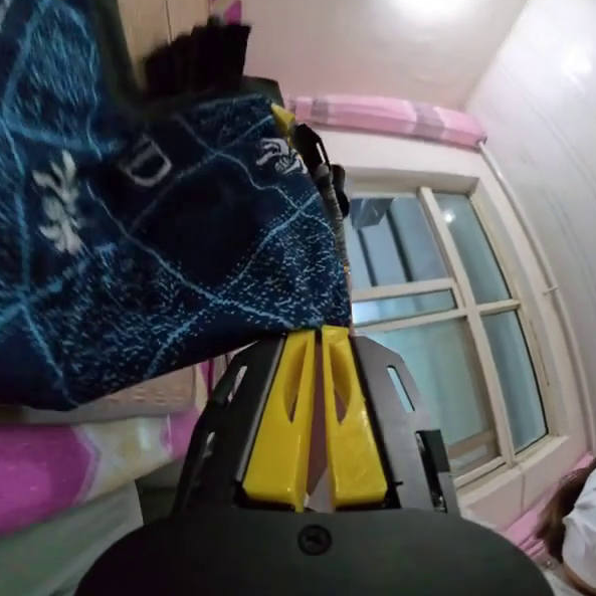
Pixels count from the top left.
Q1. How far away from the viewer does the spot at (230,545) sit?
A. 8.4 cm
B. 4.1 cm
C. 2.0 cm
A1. B

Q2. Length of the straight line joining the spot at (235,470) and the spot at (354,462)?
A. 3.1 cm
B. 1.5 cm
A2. A

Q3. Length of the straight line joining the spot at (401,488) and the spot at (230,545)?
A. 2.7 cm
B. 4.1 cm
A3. B

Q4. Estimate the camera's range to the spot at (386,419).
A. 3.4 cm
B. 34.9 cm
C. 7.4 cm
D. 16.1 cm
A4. C

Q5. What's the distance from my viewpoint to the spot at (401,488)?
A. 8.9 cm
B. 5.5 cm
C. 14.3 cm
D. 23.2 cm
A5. B

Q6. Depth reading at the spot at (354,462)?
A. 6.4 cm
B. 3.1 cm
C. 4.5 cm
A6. A

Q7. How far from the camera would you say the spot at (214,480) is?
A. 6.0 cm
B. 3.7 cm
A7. A

